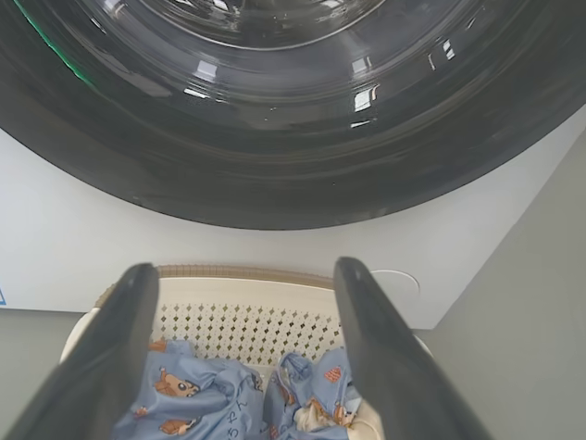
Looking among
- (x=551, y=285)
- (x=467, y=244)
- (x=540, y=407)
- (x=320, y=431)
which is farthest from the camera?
(x=551, y=285)

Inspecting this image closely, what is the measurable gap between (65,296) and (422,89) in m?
0.401

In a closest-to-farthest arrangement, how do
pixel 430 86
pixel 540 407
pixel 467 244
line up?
pixel 430 86
pixel 467 244
pixel 540 407

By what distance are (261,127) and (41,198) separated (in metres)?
0.204

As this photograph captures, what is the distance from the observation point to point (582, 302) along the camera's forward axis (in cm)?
72.9

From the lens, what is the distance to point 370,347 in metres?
0.083

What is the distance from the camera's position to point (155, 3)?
315 millimetres

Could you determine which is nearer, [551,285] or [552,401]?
[552,401]

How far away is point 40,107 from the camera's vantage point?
28.9cm

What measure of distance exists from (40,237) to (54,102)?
0.546 ft

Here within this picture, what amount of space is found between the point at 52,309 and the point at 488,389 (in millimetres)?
522

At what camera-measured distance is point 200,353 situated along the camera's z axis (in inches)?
19.42

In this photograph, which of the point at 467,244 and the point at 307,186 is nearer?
the point at 307,186

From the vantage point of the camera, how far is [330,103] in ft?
1.107

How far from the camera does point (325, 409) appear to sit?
412 millimetres

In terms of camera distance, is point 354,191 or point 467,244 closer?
point 354,191

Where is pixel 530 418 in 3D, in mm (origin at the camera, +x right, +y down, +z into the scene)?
(281, 236, 551)

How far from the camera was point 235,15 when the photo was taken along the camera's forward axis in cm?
33.9

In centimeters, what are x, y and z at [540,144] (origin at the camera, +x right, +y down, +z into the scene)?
(21.0, -6.4, 40.1)

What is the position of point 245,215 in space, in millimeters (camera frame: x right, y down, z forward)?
(-38, -3, 360)

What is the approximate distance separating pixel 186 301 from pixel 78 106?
0.220 m

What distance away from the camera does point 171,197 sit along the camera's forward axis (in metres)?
0.344

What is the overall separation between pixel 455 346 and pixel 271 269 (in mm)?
294
